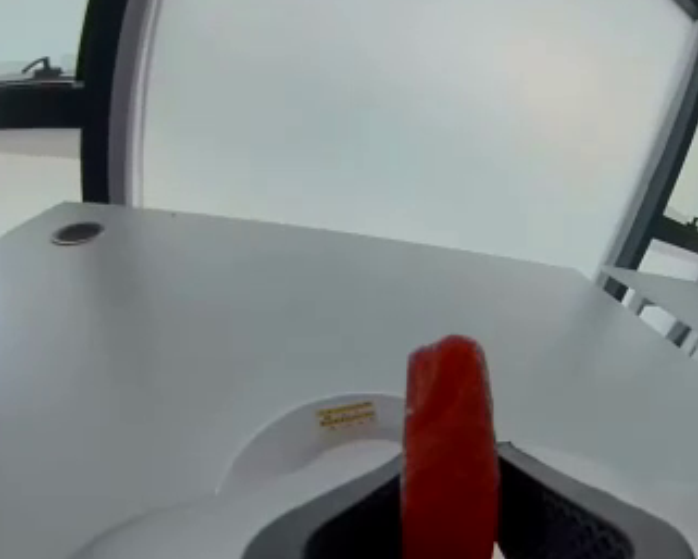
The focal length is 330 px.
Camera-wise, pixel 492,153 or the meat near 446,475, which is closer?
meat near 446,475
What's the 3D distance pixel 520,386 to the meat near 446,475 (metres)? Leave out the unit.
0.236
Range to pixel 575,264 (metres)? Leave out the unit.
1.040
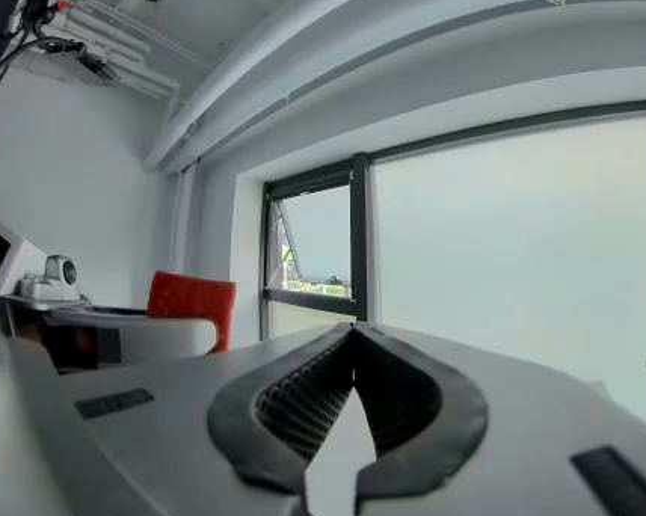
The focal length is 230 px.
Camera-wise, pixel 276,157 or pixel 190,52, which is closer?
pixel 276,157
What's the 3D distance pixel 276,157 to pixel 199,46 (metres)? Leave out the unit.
1.850
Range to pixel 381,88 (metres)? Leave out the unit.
0.834
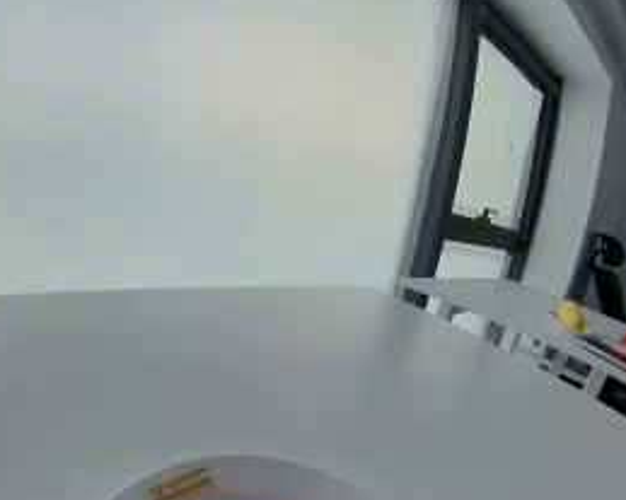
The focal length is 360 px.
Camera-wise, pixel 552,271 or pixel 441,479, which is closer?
pixel 441,479
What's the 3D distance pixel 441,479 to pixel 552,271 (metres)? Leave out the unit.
1.971
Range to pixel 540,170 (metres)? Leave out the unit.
1.834
